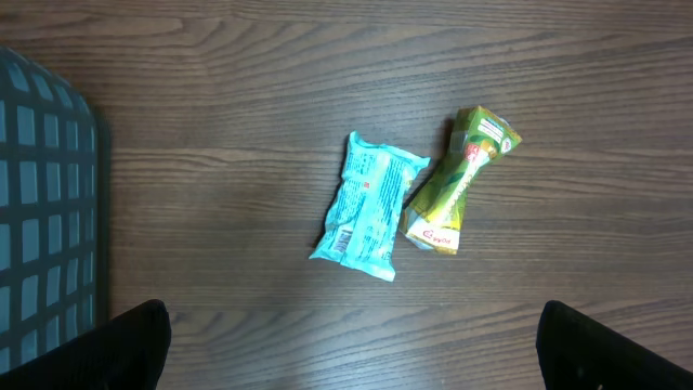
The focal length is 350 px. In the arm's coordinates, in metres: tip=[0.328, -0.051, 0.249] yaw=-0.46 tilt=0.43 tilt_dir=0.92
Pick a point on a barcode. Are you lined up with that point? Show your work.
Barcode: at (344, 236)
Spot straight below the gripper: (324, 222)
Gap right in the image ~ 0.019 m
Gap up in the image ~ -0.012 m
Image right, in the arm's axes = (cos(yaw), sin(yaw)) = (cos(-0.46), sin(-0.46)) = (0.896, -0.444)
Image up, in the arm's axes = (-sin(yaw), cos(yaw)) = (0.444, 0.896)
Move = gap right * image right + gap up * image up = 0.019 * (0.896, -0.444) + (-0.012) * (0.444, 0.896) = (0.012, -0.019) m
Target = tip + move = (0.328, -0.051) + (0.012, -0.019) = (0.340, -0.070) m
Distance to move = sqrt(0.012**2 + (-0.019)**2) = 0.022 m
Lined up (within 0.02 m)? 0.022 >= 0.02, so no
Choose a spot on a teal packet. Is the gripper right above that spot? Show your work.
Teal packet: at (381, 169)
Spot straight below the gripper: (324, 222)
Gap right in the image ~ 0.053 m
Gap up in the image ~ 0.052 m
Image right, in the arm's axes = (cos(yaw), sin(yaw)) = (cos(-0.46), sin(-0.46)) = (0.896, -0.444)
Image up, in the arm's axes = (-sin(yaw), cos(yaw)) = (0.444, 0.896)
Move = gap right * image right + gap up * image up = 0.053 * (0.896, -0.444) + 0.052 * (0.444, 0.896) = (0.071, 0.023) m
Target = tip + move = (0.328, -0.051) + (0.071, 0.023) = (0.399, -0.028) m
Distance to move = sqrt(0.071**2 + 0.023**2) = 0.075 m
Lined up (within 0.02 m)? 0.075 >= 0.02, so no
